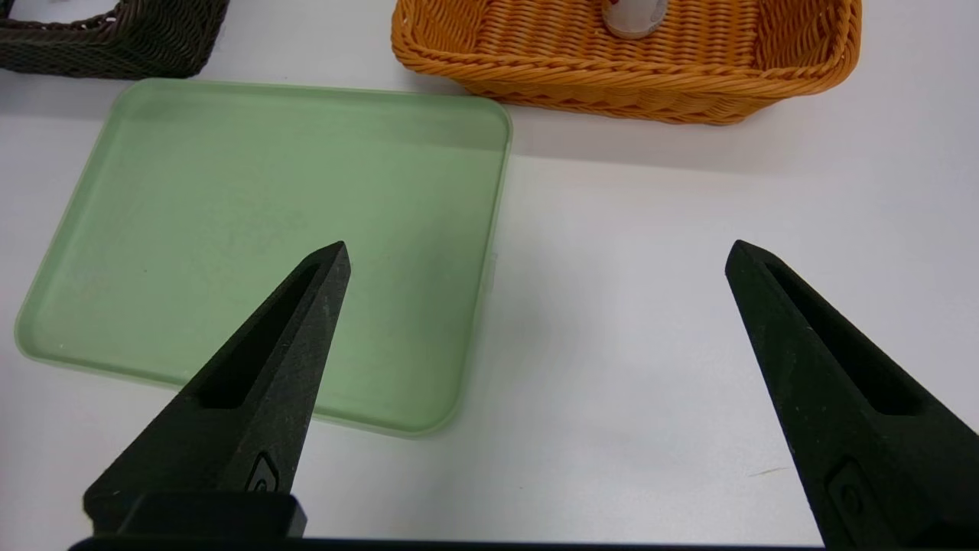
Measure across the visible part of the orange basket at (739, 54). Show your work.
Actual size ≈ 28.2 cm
Edge pixels: (401, 62), (856, 62)
Size in the image = 856 − 401 = 455 px
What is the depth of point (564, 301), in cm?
35.9
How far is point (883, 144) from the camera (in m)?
0.36
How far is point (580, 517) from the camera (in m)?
0.31
